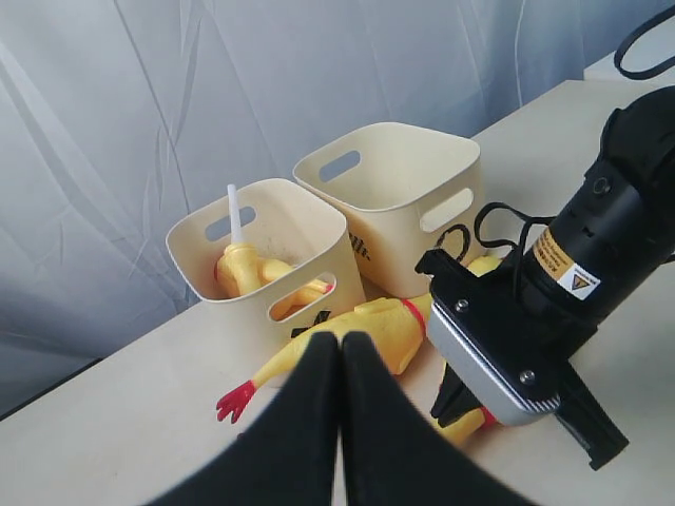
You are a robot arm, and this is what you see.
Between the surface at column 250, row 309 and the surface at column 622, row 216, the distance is 34.2cm.
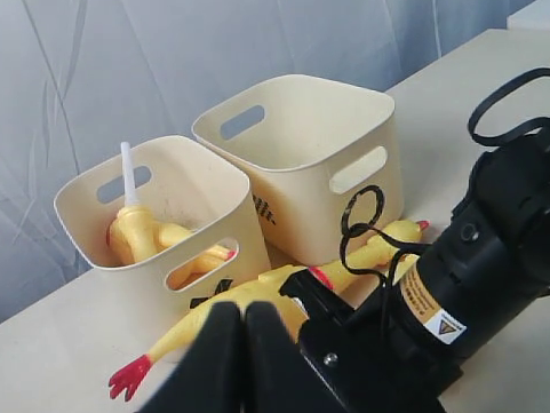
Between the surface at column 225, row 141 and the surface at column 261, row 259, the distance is 24.6cm.
